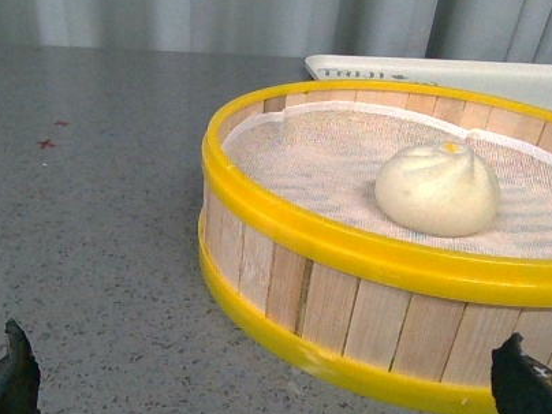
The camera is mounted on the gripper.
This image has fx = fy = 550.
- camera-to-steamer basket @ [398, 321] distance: 0.189m.
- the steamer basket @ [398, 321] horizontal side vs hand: Right.
